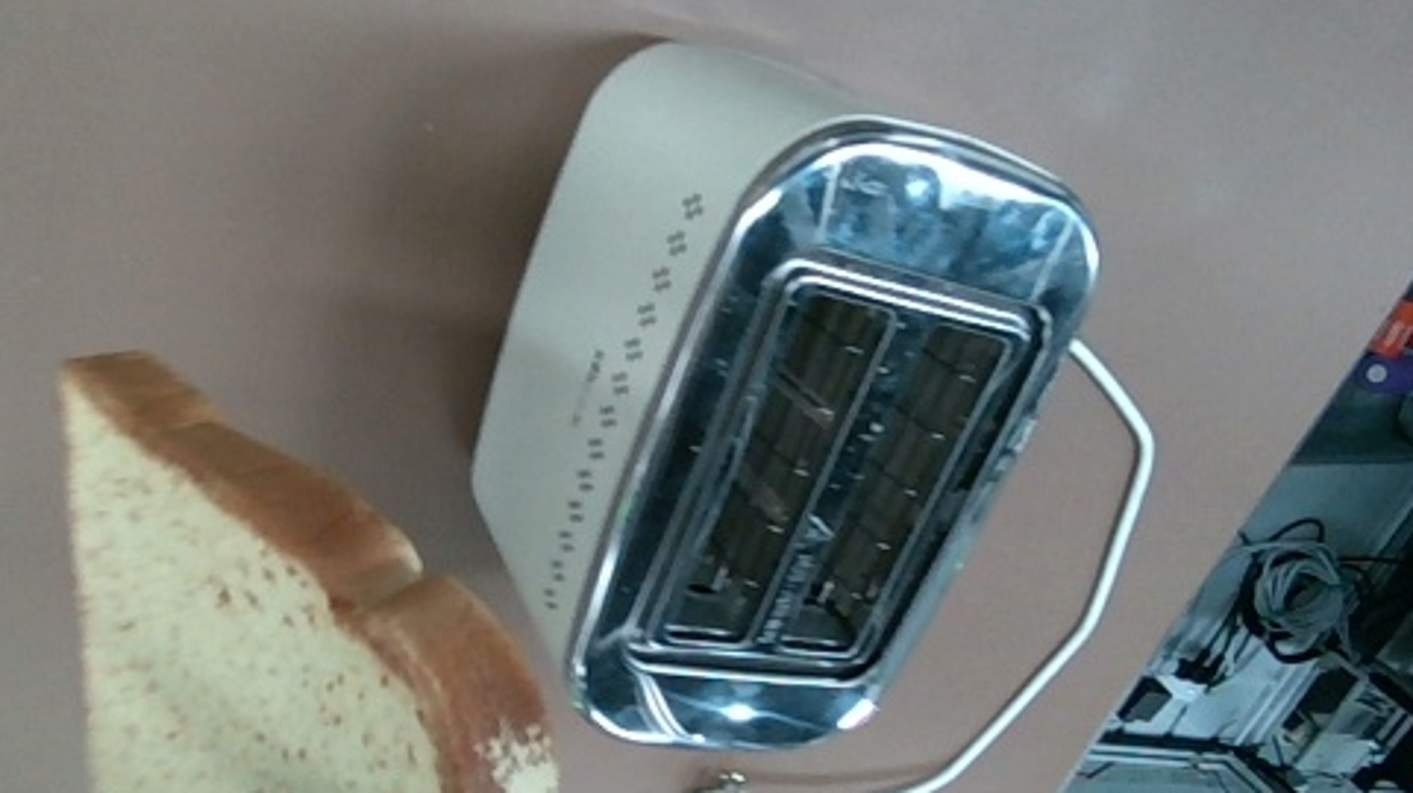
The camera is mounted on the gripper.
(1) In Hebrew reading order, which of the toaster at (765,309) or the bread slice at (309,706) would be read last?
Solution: The bread slice
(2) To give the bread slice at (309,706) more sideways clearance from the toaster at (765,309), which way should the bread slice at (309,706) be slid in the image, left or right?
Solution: Left
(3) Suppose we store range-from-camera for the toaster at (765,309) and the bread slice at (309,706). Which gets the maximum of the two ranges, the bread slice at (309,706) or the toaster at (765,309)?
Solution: The toaster
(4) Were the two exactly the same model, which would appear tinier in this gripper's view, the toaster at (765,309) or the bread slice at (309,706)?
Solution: The toaster
